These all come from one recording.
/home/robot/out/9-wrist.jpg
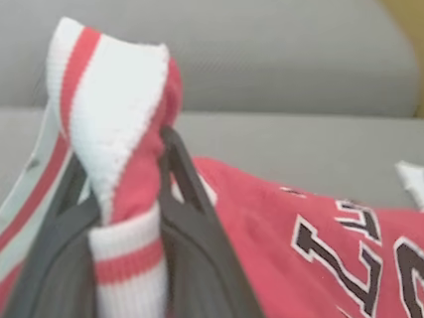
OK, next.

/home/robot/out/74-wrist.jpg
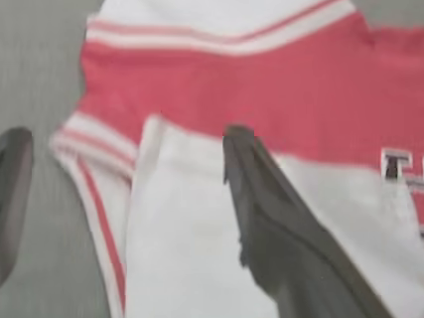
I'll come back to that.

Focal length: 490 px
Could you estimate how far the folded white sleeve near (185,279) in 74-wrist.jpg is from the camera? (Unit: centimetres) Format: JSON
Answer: {"result_cm": 18.4}
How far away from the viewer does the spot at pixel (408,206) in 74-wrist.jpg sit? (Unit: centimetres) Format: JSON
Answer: {"result_cm": 24.1}
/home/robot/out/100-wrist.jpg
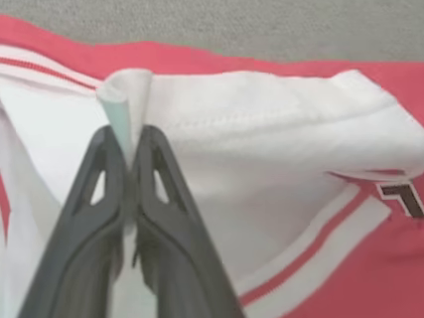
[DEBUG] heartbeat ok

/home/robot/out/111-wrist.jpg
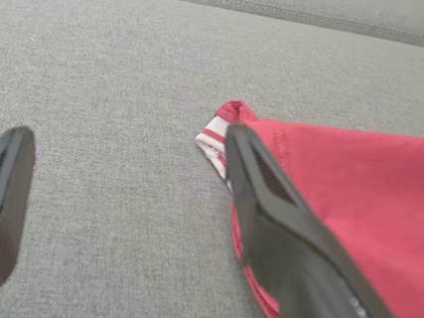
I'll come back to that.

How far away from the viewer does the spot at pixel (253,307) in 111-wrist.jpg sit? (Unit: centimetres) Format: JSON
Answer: {"result_cm": 21.9}
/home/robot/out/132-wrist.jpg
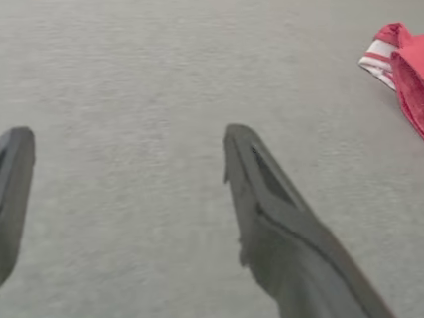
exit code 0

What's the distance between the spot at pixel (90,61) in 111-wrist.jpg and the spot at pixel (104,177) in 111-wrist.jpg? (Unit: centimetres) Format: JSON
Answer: {"result_cm": 10.8}
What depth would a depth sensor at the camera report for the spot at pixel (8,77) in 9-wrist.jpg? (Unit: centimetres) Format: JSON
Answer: {"result_cm": 49.2}
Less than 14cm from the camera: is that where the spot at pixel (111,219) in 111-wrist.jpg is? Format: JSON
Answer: {"result": false}
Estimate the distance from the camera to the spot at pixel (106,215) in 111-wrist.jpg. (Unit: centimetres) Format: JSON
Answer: {"result_cm": 22.4}
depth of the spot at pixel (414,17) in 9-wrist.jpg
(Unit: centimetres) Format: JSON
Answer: {"result_cm": 76.6}
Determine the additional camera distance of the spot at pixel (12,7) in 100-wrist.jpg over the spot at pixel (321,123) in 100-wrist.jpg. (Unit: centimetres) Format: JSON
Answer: {"result_cm": 6.1}
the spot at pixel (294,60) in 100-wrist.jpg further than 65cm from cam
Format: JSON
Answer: {"result": false}
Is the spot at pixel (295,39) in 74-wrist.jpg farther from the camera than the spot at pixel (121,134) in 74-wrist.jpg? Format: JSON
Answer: {"result": true}
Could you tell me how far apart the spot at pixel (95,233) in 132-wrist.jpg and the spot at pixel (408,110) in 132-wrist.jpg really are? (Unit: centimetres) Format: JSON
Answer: {"result_cm": 20.7}
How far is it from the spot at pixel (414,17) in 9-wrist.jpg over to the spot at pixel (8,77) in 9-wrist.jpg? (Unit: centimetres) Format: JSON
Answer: {"result_cm": 60.2}
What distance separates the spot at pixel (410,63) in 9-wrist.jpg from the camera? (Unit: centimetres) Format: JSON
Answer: {"result_cm": 69.6}
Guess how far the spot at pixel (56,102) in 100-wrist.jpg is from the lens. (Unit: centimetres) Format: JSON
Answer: {"result_cm": 16.7}
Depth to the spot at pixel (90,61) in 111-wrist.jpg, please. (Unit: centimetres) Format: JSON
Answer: {"result_cm": 31.3}
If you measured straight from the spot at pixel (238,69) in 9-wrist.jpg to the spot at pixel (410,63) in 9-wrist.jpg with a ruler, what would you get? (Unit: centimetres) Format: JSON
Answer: {"result_cm": 28.4}
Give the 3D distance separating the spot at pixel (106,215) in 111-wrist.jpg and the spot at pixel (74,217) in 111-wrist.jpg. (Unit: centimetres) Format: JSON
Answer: {"result_cm": 1.5}
